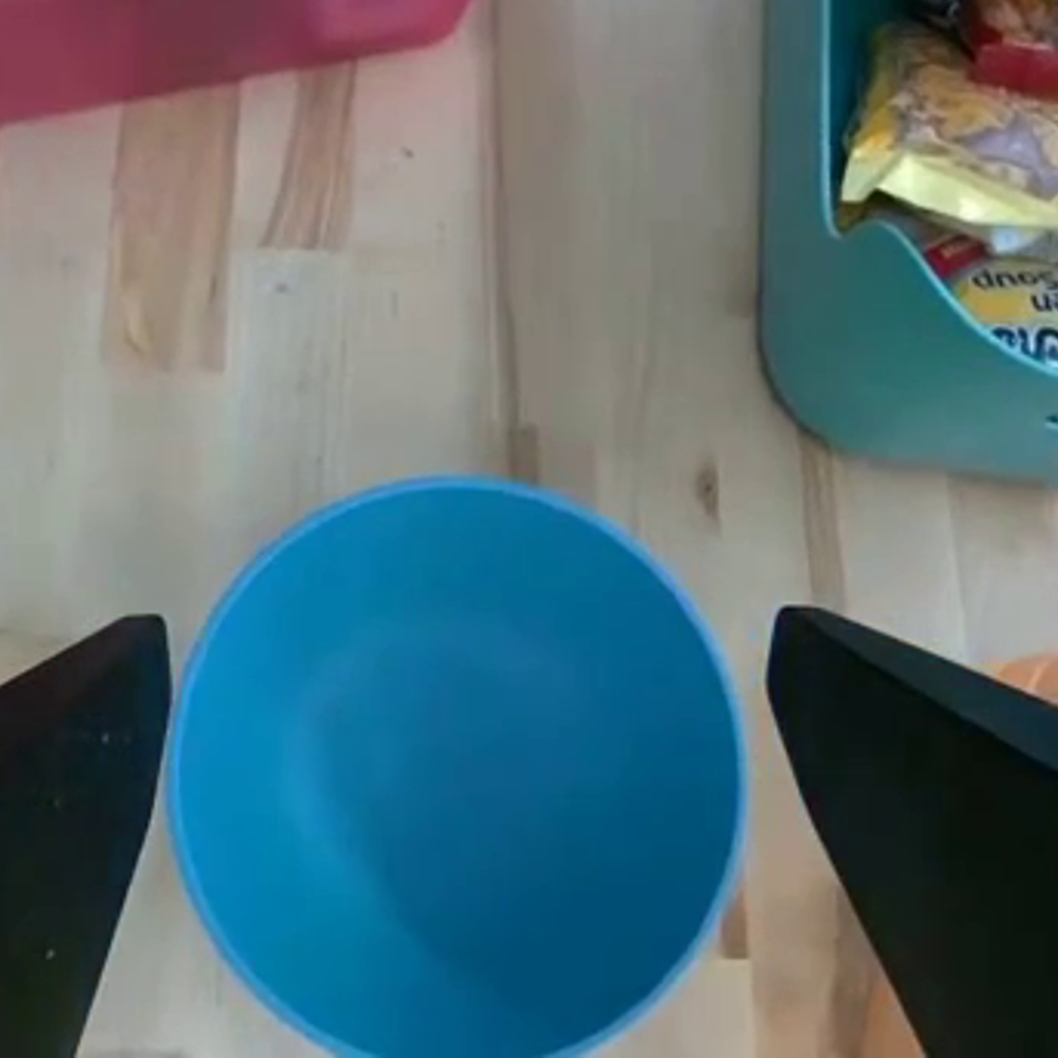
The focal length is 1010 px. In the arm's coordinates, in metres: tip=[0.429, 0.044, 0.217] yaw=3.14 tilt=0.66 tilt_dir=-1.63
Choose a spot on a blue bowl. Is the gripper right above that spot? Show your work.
Blue bowl: pixel (461, 763)
Going straight down, the gripper lands at: (402, 756)
Error right in the picture ≈ 0.018 m
Error up in the picture ≈ -0.002 m
Picture right, in the arm's axes = (cos(yaw), sin(yaw)) = (cos(3.14), sin(3.14)) = (-1.000, 0.002)
Picture up, in the arm's axes = (-sin(yaw), cos(yaw)) = (-0.002, -1.000)
Move = error right × picture right + error up × picture up = 0.018 × (-1.000, 0.002) + (-0.002) × (-0.002, -1.000) = (-0.018, 0.002) m
Goal = tip + move = (0.429, 0.044) + (-0.018, 0.002) = (0.411, 0.046) m
Distance to move = √((-0.018)² + 0.002²) = 0.018 m
Lined up (within 0.02 m)? 0.018 < 0.02, so yes
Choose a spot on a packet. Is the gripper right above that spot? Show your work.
Packet: pixel (1025, 165)
Going straight down, the gripper lands at: (402, 756)
Error right in the picture ≈ 0.190 m
Error up in the picture ≈ 0.173 m
Picture right, in the arm's axes = (cos(yaw), sin(yaw)) = (cos(3.14), sin(3.14)) = (-1.000, 0.002)
Picture up, in the arm's axes = (-sin(yaw), cos(yaw)) = (-0.002, -1.000)
Move = error right × picture right + error up × picture up = 0.190 × (-1.000, 0.002) + 0.173 × (-0.002, -1.000) = (-0.190, -0.173) m
Goal = tip + move = (0.429, 0.044) + (-0.190, -0.173) = (0.239, -0.129) m
Distance to move = √((-0.190)² + (-0.173)²) = 0.257 m
Lined up (within 0.02 m)? 0.257 ≥ 0.02, so no
